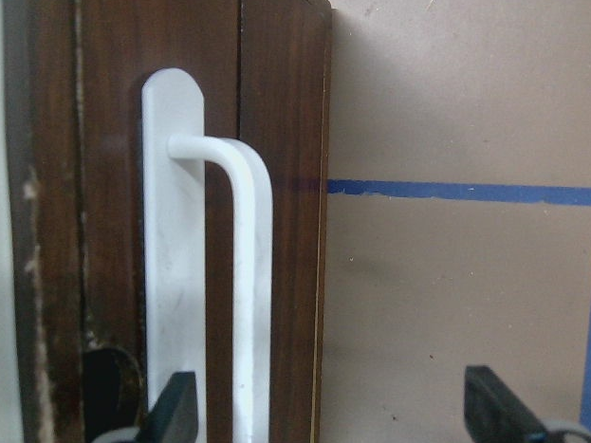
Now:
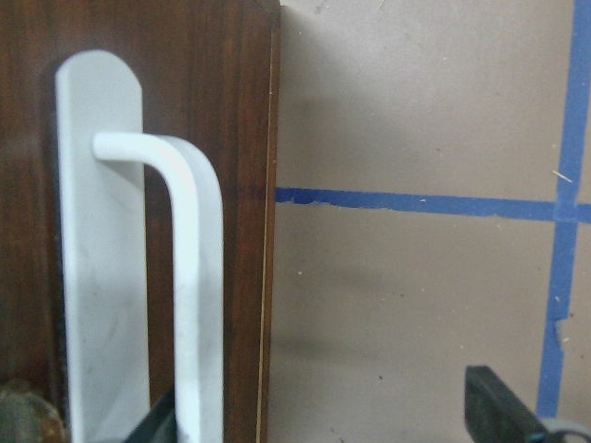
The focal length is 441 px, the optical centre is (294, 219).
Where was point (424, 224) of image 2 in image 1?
[472, 211]
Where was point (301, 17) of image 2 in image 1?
[351, 20]
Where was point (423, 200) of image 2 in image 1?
[471, 189]
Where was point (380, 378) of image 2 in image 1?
[430, 357]
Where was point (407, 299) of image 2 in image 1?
[456, 282]
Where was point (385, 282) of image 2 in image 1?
[435, 267]
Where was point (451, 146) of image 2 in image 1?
[498, 138]
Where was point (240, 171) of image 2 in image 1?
[301, 164]
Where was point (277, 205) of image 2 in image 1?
[329, 196]
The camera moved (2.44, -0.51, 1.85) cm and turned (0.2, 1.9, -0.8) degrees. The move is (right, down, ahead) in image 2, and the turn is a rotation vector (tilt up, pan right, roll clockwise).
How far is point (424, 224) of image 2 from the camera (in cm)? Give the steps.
Same point in image 1: (472, 211)
Lens distortion: small
With the camera's turn undone = (472, 211) rotated by (-0.2, -1.9, 0.8) degrees = (455, 215)
Parallax in x = 455 - 424 = 31 px
Pixels from centre = 455 - 294 = 161 px
Depth = (focal length * move right - pixels from centre * move ahead) / parallax = (441 * 2.44 - 161 * 1.85) / 31 = (1076.04 - 297.85) / 31 = 778.19 / 31 = 25.1 cm
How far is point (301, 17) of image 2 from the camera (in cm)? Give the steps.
Same point in image 1: (351, 20)
Lens distortion: small
With the camera's turn undone = (351, 20) rotated by (-0.2, -1.9, 0.8) degrees = (339, 23)
Parallax in x = 339 - 301 = 38 px
Pixels from centre = 339 - 294 = 45 px
Depth = (focal length * move right - pixels from centre * move ahead) / parallax = (441 * 2.44 - 45 * 1.85) / 38 = (1076.04 - 83.25) / 38 = 992.79 / 38 = 26.1 cm
